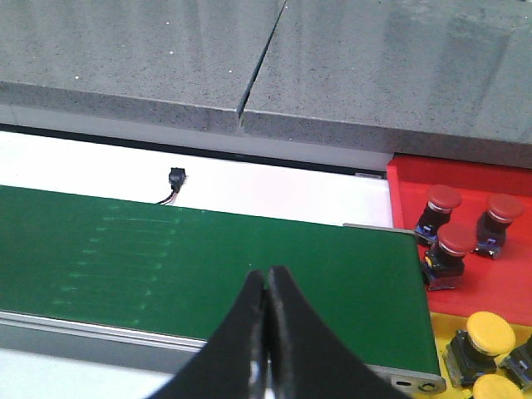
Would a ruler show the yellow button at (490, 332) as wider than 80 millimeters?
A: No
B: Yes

A

